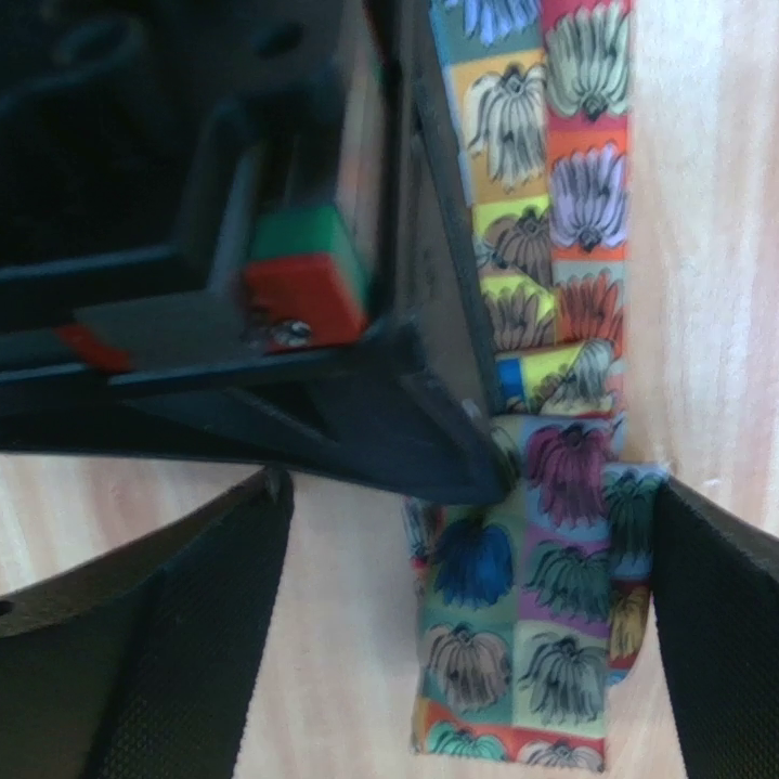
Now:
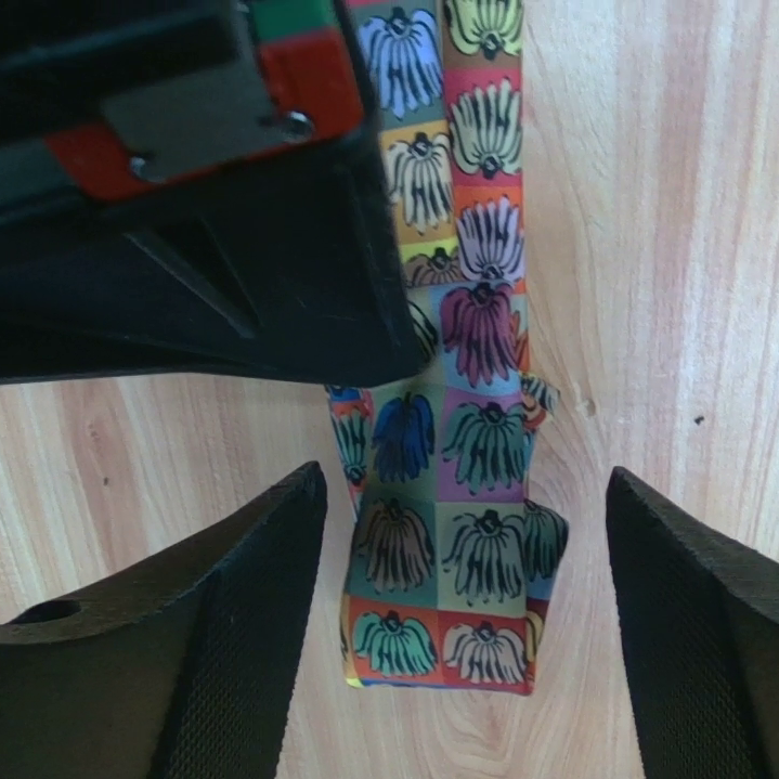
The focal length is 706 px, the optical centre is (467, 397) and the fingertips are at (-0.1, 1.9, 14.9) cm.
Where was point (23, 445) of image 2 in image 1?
[40, 509]
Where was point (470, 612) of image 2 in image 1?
[545, 731]
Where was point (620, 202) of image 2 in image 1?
[718, 243]
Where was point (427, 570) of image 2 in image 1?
[503, 688]
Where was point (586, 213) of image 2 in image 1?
[680, 257]
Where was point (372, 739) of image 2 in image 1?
out of view
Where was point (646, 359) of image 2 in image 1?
[738, 417]
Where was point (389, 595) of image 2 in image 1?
[461, 715]
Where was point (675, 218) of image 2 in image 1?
out of view
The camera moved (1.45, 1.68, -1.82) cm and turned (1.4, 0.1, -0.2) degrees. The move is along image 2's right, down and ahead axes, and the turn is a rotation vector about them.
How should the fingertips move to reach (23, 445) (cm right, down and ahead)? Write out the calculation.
Match in image 1: (40, 509)
Lens distortion: small
Without the rotation = (40, 509) rotated by (-1.4, -0.1, 0.2) degrees = (36, 525)
Shift in y = 525 - 445 = 80 px
Pixels from centre = 525 - 397 = 128 px
Depth = (focal length * move down - pixels from centre * move ahead) / shift = (706 * 1.68 - 128 * (-1.82)) / 80 = (1186.08 - (-232.96)) / 80 = 1419.04 / 80 = 17.7 cm
Right of the camera = (x - centre x) * depth / focal length = (23 - 467) * 17.7 / 706 = -11.1 cm
Down from the camera = (y - centre y) * depth / focal length = (445 - 397) * 17.7 / 706 = 1.2 cm
From the fingertips = (right, down, depth) - fingertips = (-11.1, 1.2, 17.7) - (-0.1, 1.9, 14.9) = (-11.0, -0.7, 2.8) cm
If I closed now, would that point be between the fingertips? no
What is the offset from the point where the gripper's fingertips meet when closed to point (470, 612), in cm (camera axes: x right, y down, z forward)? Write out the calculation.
Match in image 1: (545, 731)
Lens distortion: small
Without the rotation = (545, 731) rotated by (-1.4, -0.1, 0.2) degrees = (543, 753)
Shift in y = 753 - 612 = 141 px
Pixels from centre = 753 - 397 = 356 px
Depth = (focal length * move down - pixels from centre * move ahead) / shift = (706 * 1.68 - 356 * (-1.82)) / 141 = (1186.08 - (-647.92)) / 141 = 1834 / 141 = 13.0 cm
Right of the camera = (x - centre x) * depth / focal length = (470 - 467) * 13.0 / 706 = 0.1 cm
Down from the camera = (y - centre y) * depth / focal length = (612 - 397) * 13.0 / 706 = 4.0 cm
From the fingertips = (right, down, depth) - fingertips = (0.1, 4.0, 13.0) - (-0.1, 1.9, 14.9) = (0.2, 2.1, -1.9) cm
If I closed now, would that point be between the fingertips? maybe
